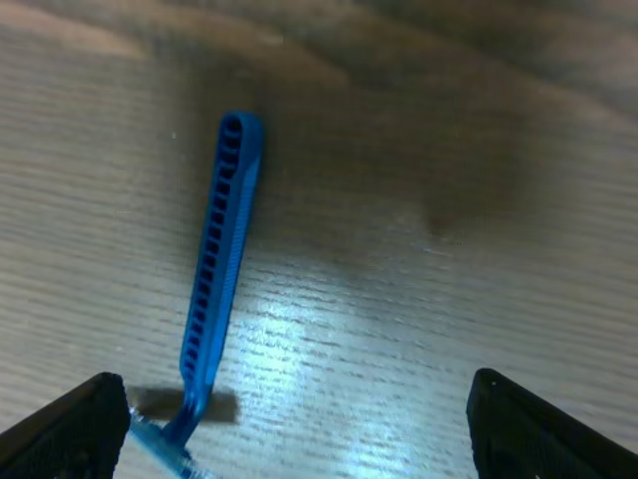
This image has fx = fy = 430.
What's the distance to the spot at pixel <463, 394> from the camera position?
14.0 centimeters
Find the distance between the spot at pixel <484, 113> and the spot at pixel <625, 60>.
3.7 centimeters
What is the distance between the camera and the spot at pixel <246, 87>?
12.5 centimeters
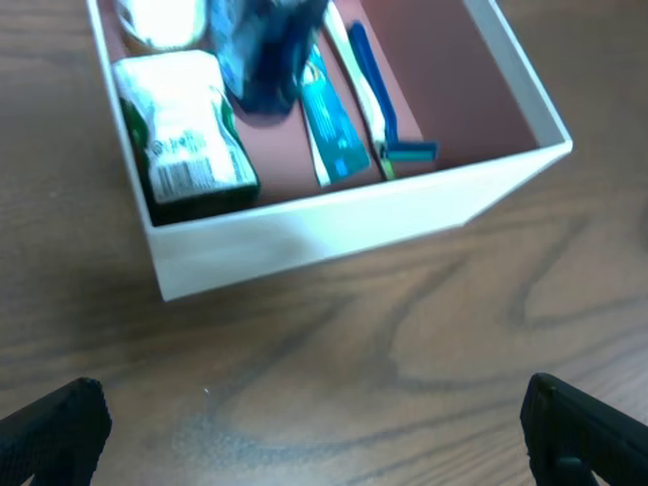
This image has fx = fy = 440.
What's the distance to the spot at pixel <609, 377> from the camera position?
27.5 centimeters
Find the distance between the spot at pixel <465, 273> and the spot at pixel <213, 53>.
19.7 centimeters
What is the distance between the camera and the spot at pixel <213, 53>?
24.7 centimeters
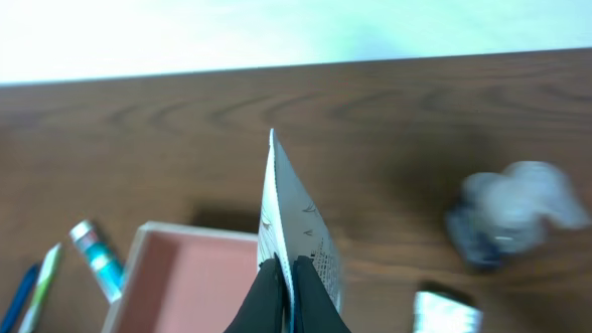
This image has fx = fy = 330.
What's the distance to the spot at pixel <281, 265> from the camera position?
8.8 centimeters
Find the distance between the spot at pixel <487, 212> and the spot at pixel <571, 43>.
36.8 centimeters
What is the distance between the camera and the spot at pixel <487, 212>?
29.7 centimeters
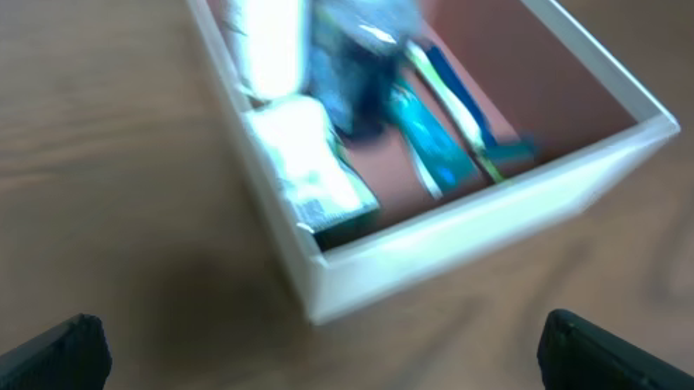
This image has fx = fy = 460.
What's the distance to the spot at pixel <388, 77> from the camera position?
25.6 centimeters
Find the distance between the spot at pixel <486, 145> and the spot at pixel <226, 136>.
17.5 centimeters
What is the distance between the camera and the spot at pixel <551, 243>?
29.2 centimeters
